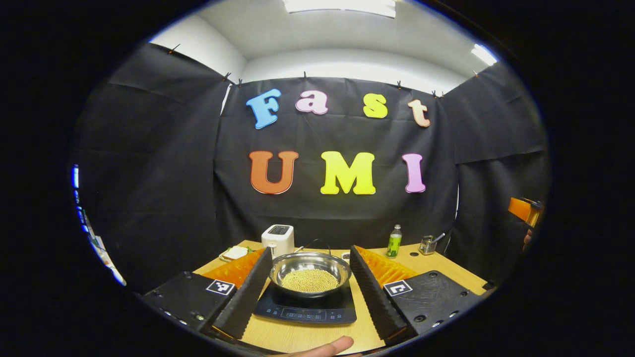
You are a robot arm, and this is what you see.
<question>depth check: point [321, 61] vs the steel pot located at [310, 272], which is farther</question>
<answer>Point [321, 61].</answer>
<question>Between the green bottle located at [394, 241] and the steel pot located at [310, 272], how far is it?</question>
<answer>0.426 metres.</answer>
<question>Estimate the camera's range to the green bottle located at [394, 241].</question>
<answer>0.635 metres.</answer>
